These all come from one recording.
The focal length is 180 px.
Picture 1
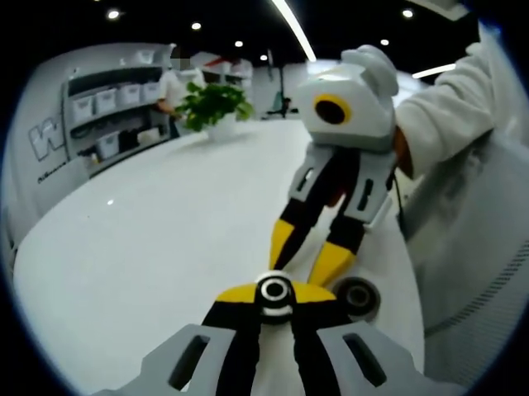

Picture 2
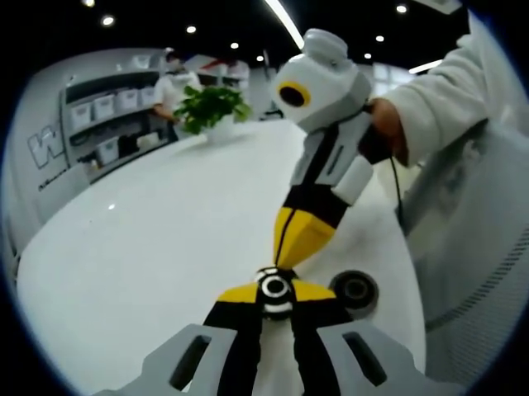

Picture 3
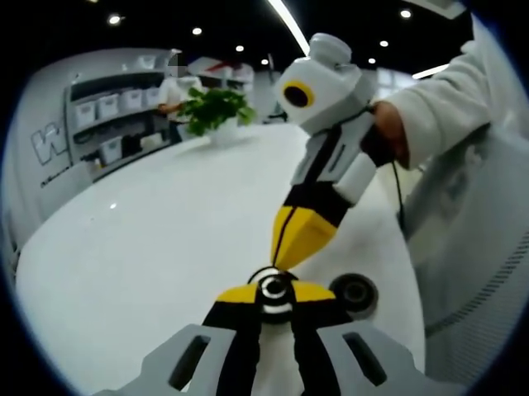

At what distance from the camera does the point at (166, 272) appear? 15.5 cm
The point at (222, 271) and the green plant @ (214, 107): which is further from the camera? the green plant @ (214, 107)
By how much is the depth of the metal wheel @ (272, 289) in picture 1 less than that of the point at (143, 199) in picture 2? 19.2 cm
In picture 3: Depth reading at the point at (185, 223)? 23.5 cm
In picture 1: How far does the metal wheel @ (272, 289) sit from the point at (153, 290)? 12.1 cm
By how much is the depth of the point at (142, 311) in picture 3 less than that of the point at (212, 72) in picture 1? 231.8 cm
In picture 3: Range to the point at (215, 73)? 270.2 cm
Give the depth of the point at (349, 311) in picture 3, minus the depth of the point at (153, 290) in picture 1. -3.4 cm
